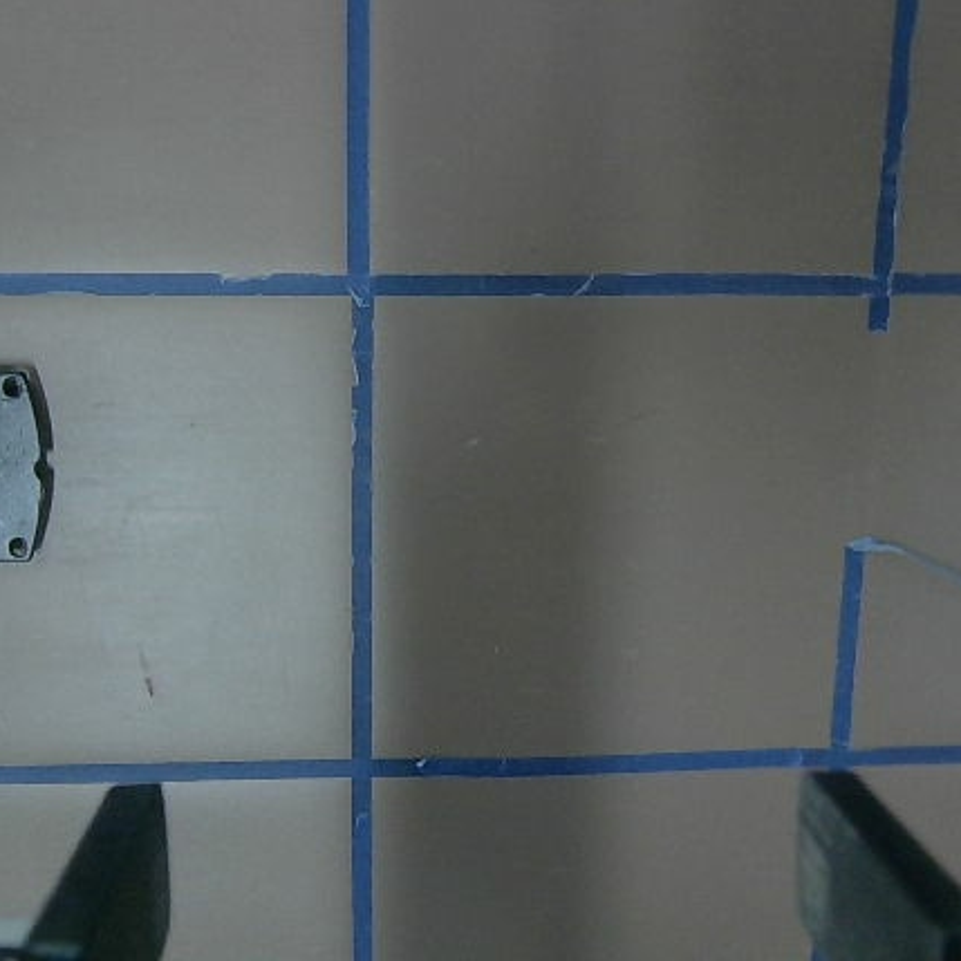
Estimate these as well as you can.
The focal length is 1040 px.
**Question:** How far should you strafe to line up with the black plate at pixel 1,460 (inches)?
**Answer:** 7.6 in left

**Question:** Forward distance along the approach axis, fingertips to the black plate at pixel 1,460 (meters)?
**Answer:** ~0.315 m

